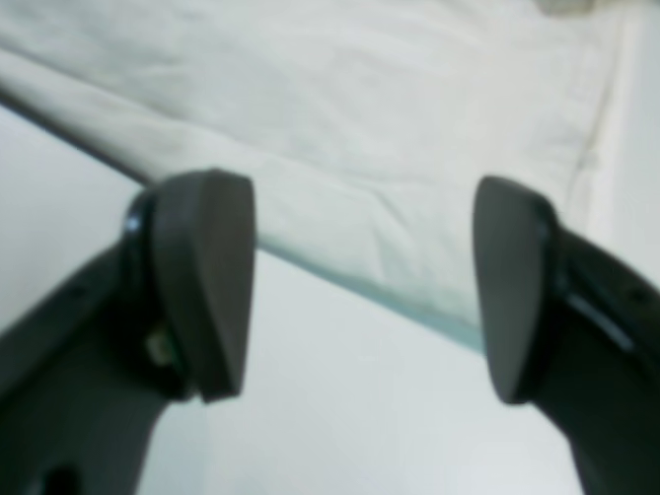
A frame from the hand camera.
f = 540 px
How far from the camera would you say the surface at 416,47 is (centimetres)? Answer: roughly 24.7 centimetres
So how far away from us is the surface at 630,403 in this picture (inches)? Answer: roughly 2.7 inches
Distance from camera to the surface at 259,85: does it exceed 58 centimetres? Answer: no
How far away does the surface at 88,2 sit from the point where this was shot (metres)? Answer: roughly 0.226 metres
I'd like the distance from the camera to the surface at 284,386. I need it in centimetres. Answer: roughly 21.1 centimetres
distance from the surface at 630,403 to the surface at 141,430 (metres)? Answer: roughly 0.072 metres
